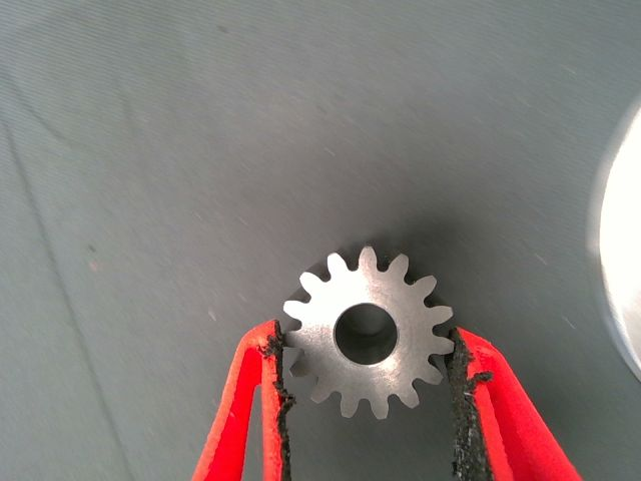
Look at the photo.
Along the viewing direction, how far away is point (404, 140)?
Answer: Point (404, 140) has a depth from the camera of 117 millimeters.
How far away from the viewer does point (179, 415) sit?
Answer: Seen from the camera, point (179, 415) lies at a depth of 130 millimeters.
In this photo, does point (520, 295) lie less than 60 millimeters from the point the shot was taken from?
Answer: no
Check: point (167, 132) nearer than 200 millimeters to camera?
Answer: yes
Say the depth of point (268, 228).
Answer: The distance from the camera to point (268, 228) is 122 millimeters.
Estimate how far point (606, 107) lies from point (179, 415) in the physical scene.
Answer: The Euclidean distance from point (179, 415) to point (606, 107) measures 163 millimeters.
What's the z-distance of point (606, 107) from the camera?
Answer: In camera coordinates, point (606, 107) has a depth of 111 millimeters.
